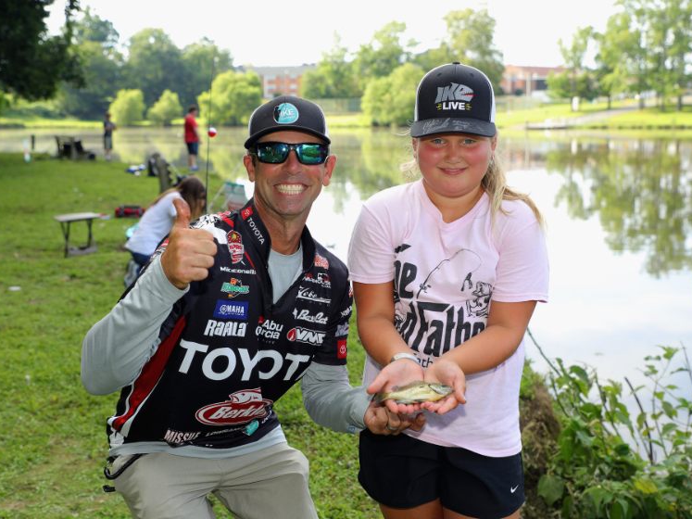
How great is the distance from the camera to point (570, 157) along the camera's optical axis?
28535mm

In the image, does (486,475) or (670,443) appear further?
(670,443)

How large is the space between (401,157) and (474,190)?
2.54ft

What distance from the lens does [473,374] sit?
2.39 metres

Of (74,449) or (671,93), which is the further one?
(671,93)

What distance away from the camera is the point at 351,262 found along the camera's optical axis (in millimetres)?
2547

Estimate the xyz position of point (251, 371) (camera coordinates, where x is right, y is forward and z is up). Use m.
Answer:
(-0.38, 2.41, -0.45)

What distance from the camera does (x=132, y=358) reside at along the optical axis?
2.10m

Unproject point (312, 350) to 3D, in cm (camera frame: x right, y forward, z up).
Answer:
(-15, 263, -40)

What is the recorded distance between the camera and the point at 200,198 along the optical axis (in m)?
7.66

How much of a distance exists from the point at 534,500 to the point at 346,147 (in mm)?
32423

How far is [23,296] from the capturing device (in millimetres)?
8430

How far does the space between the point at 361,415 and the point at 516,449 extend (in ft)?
2.10

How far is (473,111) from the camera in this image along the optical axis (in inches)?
91.4

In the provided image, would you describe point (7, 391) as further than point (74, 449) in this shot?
Yes

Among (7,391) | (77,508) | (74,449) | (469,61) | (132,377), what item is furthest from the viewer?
(469,61)

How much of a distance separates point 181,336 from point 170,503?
2.29ft

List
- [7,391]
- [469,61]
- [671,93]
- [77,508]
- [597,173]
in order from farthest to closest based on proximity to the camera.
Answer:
[671,93] > [469,61] > [597,173] > [7,391] > [77,508]

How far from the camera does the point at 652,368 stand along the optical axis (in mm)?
4153

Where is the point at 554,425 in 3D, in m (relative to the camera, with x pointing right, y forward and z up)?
(1.80, 5.16, -1.43)

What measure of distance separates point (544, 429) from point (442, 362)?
3.18m

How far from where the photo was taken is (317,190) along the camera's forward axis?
264 centimetres

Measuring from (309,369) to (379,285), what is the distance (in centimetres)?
61
